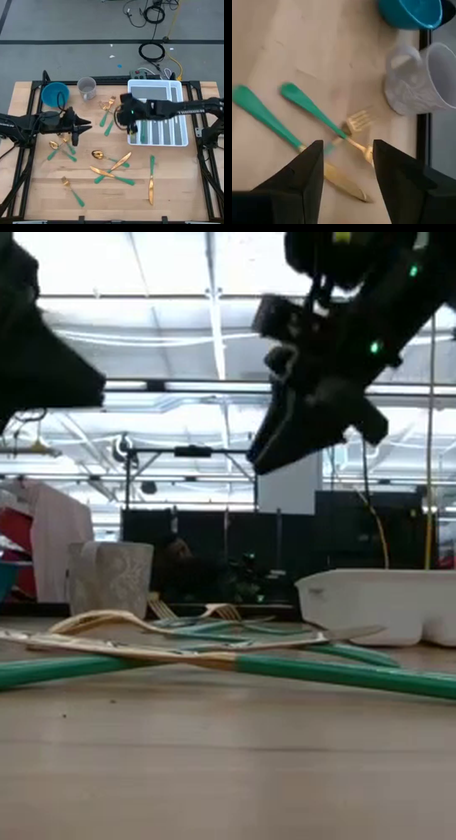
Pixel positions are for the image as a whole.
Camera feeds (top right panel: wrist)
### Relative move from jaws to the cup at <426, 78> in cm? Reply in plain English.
Estimate: 12.4 cm to the right, 0.4 cm up and 17.8 cm forward.

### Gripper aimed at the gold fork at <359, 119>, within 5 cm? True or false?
False

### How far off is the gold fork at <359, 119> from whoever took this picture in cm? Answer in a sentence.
The camera is 31.1 cm from the gold fork at <359, 119>.

